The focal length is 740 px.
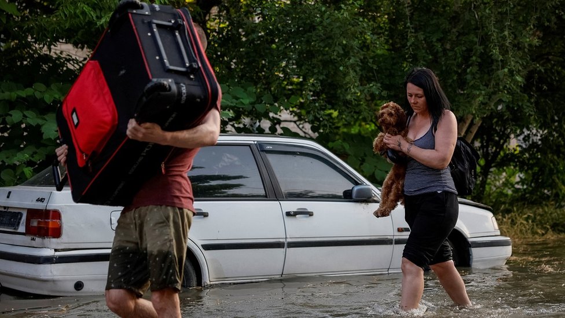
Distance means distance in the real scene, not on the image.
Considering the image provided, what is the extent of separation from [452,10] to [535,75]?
5.64ft

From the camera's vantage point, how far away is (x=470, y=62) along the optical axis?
30.7 ft

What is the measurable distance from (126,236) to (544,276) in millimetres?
5041

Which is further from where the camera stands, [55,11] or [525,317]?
[55,11]

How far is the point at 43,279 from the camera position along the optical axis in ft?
17.7

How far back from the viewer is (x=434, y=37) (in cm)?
955

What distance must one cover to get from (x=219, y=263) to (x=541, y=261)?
4.38 meters

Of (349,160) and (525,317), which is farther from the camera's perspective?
(349,160)

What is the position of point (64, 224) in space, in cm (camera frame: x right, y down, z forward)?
(-162, 49, 548)

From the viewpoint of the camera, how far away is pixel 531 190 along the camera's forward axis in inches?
511

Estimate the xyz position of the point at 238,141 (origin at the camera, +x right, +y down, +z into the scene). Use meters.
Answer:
(-0.38, -0.16, 6.41)

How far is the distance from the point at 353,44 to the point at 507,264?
3121 millimetres

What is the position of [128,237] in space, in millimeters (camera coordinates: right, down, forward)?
(-762, 388, 3648)

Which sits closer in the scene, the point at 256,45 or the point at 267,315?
the point at 267,315

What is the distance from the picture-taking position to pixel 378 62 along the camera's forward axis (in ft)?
33.0

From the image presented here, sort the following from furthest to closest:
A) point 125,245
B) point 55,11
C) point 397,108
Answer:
point 55,11, point 397,108, point 125,245

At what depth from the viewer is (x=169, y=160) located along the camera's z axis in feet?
11.8

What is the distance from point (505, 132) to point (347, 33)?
491 centimetres

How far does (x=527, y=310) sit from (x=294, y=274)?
6.36 feet

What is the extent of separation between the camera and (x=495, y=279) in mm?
7008

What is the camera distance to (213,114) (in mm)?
3465

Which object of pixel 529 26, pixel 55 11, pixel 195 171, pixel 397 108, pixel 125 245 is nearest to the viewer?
pixel 125 245

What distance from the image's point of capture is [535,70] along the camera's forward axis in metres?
11.2
